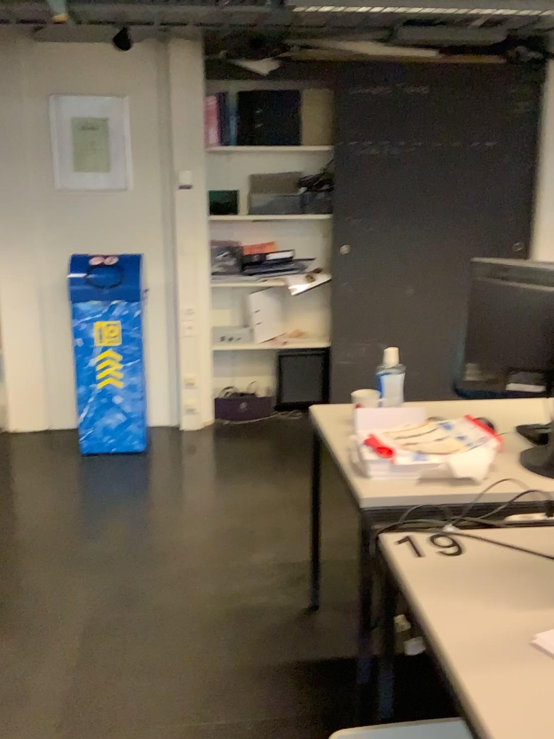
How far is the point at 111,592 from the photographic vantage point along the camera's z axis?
291 cm

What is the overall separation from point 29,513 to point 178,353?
1430mm

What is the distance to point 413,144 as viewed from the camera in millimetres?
4676

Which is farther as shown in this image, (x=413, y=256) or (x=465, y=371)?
(x=413, y=256)

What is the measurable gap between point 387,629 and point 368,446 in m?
0.46

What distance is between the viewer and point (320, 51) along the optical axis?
13.9ft

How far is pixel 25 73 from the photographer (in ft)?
14.1

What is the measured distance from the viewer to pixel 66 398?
15.8 ft

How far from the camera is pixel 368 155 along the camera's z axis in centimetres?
466

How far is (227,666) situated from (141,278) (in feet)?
8.39

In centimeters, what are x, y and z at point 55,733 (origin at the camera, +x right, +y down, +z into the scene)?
(-60, 99, 217)

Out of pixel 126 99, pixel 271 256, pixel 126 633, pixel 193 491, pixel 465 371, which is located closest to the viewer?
pixel 465 371

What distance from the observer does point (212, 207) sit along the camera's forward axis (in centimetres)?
484

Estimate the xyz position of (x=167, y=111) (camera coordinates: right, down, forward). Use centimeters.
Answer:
(-60, -143, 436)

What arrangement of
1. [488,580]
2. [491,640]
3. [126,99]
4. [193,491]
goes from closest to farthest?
[491,640], [488,580], [193,491], [126,99]

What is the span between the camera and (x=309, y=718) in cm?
223

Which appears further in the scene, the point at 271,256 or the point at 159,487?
the point at 271,256

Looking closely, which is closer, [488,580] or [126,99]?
[488,580]

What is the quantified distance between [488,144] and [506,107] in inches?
9.4

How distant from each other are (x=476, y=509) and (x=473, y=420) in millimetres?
435

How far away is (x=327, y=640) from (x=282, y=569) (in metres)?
0.49

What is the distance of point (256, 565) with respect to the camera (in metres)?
3.12

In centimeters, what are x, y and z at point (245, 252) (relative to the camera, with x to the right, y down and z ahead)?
(-19, -71, 482)
